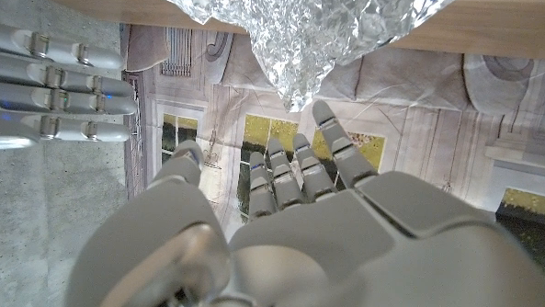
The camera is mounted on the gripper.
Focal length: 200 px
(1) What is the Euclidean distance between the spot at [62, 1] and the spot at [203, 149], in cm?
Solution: 56.2
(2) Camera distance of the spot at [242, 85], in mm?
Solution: 568
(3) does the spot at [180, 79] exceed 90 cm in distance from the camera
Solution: no
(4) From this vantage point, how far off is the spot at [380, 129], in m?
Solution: 0.425
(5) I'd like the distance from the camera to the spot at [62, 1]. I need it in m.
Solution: 0.580
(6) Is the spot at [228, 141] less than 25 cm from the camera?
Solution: no
